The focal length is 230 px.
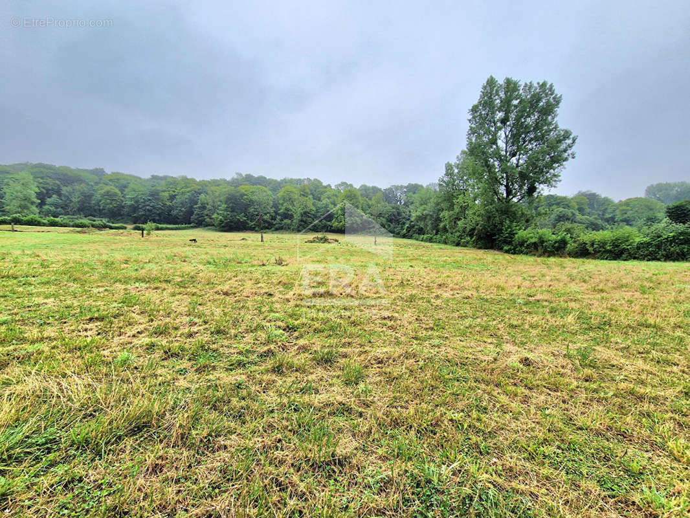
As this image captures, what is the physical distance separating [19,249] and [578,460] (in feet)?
79.8

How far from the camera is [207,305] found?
5.57 m

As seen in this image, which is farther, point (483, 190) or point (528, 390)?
point (483, 190)

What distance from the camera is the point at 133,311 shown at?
191 inches

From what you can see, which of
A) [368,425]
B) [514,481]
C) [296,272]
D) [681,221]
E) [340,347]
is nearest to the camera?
[514,481]

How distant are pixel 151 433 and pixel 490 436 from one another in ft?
10.5

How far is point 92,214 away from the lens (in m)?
63.4

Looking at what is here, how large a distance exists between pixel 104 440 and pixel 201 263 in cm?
1071

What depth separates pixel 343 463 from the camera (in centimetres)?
197

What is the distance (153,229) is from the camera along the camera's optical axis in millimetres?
46562

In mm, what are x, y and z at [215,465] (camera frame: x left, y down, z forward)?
(1038, 1662, 1870)

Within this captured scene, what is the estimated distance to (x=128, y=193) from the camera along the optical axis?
223 ft

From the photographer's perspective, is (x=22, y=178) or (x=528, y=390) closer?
(x=528, y=390)

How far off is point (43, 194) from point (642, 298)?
117165 millimetres

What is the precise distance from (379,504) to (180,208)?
80.5 m

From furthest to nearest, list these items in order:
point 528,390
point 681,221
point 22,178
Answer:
point 22,178 > point 681,221 > point 528,390

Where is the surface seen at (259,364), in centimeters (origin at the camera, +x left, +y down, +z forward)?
(122, 151, 331)

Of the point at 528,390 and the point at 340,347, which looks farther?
the point at 340,347

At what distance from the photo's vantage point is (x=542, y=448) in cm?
210

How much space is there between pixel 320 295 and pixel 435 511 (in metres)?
5.40

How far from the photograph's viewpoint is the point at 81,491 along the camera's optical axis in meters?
1.62

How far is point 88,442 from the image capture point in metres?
2.01

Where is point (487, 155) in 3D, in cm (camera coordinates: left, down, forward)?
(-1593, -1152, 2597)
